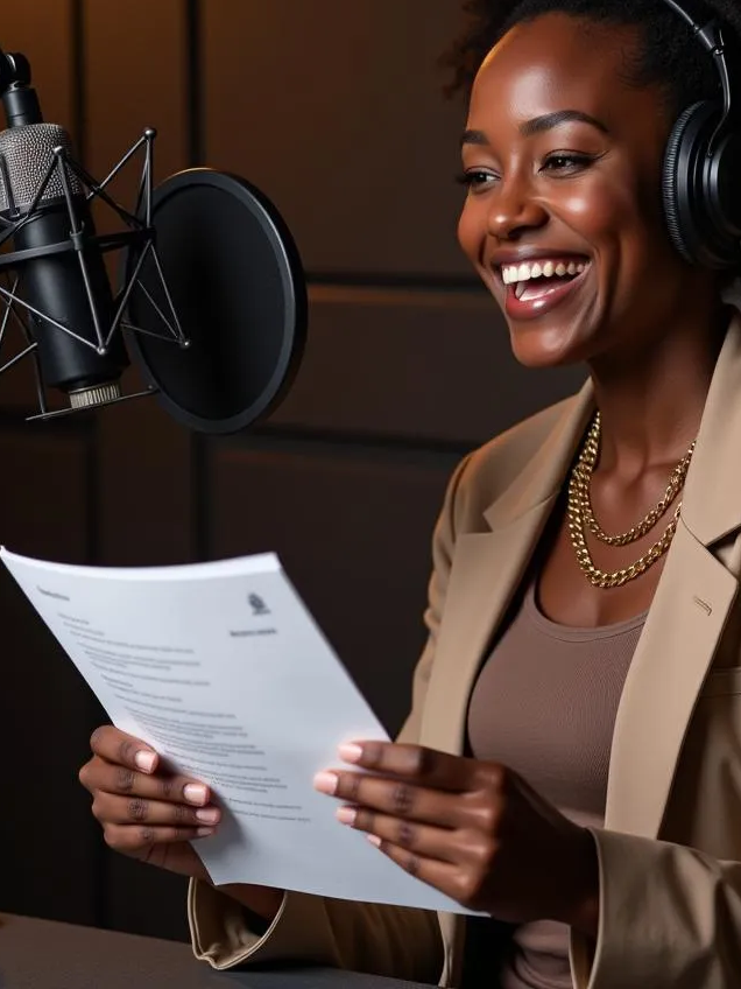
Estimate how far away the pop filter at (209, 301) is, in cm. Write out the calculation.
Endpoints: (214, 170), (214, 435)
Real size ≈ 14.2 cm
Size in the image = 435 - 170 = 265 px
Focal length ≈ 1810 px
Depth = focal length × real size / size in the image = 1810 × 14.2 / 265 = 97.0 cm
